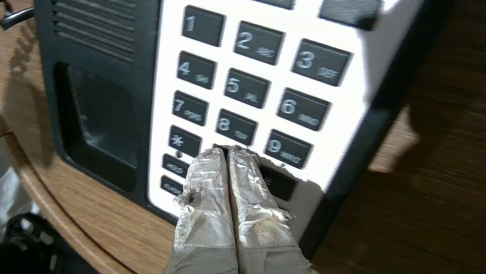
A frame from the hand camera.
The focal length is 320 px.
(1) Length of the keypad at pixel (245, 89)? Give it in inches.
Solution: It comes to about 0.5 in.
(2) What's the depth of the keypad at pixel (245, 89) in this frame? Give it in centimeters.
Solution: The keypad at pixel (245, 89) sits about 10.0 cm away.
